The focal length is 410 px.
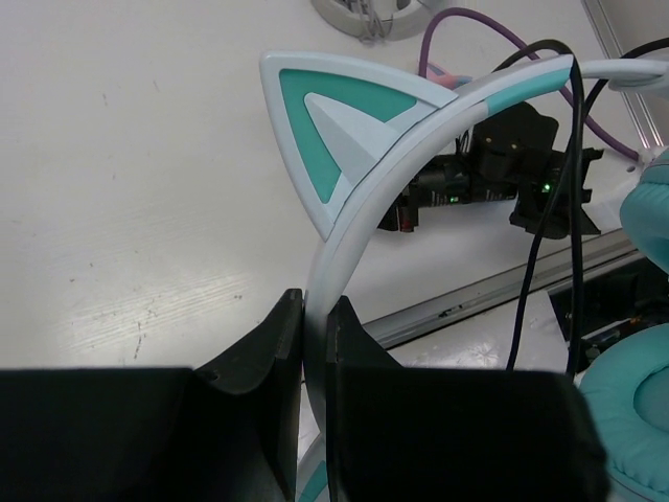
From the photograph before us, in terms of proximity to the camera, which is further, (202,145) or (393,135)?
(202,145)

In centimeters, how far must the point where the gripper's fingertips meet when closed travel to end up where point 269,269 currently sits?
37.8

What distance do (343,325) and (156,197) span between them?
1.513 ft

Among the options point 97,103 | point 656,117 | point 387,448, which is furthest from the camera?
point 656,117

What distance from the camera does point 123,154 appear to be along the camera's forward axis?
1.655ft

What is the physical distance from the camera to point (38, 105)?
0.493 m

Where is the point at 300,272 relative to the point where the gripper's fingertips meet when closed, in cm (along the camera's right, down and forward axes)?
(-3.7, 0.6, 37.7)

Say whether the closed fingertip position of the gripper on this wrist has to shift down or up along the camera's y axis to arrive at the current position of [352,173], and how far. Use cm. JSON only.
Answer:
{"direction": "up", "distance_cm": 3.9}

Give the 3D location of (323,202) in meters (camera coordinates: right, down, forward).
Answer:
(-0.003, -0.014, 0.114)

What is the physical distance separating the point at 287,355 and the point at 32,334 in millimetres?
486

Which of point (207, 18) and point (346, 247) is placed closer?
point (346, 247)

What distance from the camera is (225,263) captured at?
1.671 feet

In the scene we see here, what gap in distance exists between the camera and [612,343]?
1.941ft

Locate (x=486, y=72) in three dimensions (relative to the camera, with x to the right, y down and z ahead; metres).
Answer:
(0.239, -0.286, 0.641)

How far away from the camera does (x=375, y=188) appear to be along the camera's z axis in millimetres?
111

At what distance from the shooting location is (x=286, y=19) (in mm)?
583

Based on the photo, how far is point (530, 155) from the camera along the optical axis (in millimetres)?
358

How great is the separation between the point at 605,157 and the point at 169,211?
0.671 meters

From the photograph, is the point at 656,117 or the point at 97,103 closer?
the point at 97,103

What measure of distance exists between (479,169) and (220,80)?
1.196 feet

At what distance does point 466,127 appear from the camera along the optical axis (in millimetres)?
109

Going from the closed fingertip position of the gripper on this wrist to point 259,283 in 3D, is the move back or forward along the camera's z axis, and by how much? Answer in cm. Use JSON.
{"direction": "forward", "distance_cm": 36.5}

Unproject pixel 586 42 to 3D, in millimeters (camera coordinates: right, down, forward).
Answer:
(433, -364, 696)

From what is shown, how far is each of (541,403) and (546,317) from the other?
2.049 ft

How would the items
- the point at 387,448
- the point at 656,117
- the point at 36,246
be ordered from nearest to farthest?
the point at 387,448 → the point at 36,246 → the point at 656,117

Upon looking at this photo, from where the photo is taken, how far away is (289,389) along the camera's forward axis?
10.5 centimetres

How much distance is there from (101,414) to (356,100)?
0.095 meters
